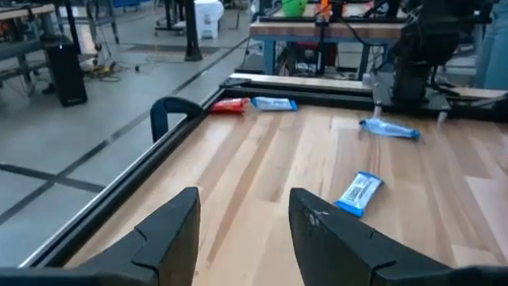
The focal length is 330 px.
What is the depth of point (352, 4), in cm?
182.3
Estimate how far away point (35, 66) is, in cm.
353.8
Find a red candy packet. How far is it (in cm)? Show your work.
Pixel: (228, 105)
Endpoints: (213, 105), (245, 105)
Apparent span = 245 - 213 = 32 px
Physical span ≈ 6.4 cm
Distance = focal length × physical span / apparent span = 330 × 6.4 / 32 = 66.0 cm
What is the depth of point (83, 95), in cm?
329.8
